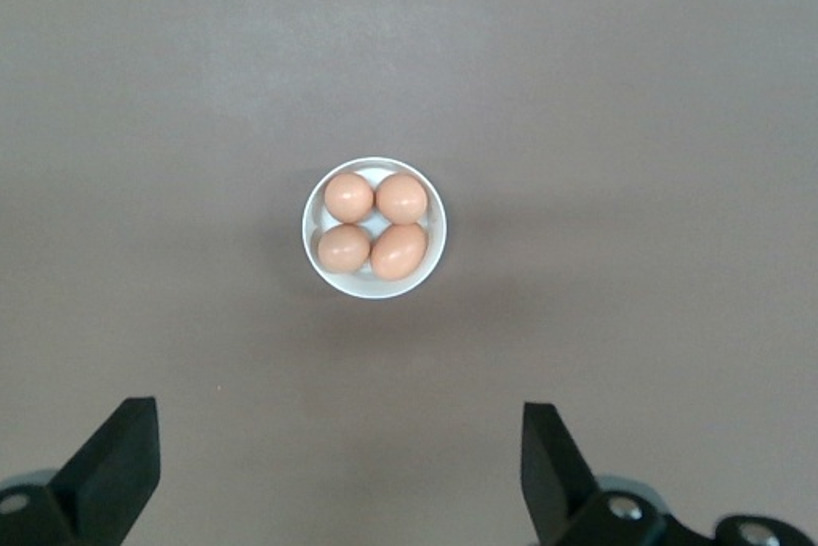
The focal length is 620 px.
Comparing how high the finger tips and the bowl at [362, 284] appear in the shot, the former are lower.
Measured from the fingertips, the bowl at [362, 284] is 14 in away.
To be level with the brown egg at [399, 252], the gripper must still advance 14 in.
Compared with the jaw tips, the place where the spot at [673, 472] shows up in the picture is lower.
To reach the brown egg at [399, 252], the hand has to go right.
